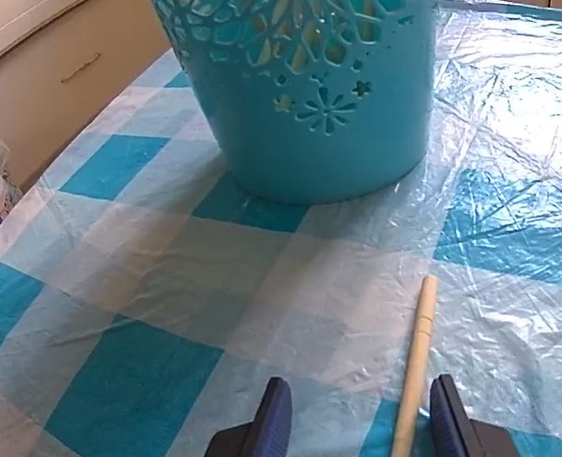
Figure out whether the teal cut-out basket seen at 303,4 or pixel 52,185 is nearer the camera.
The teal cut-out basket seen at 303,4.
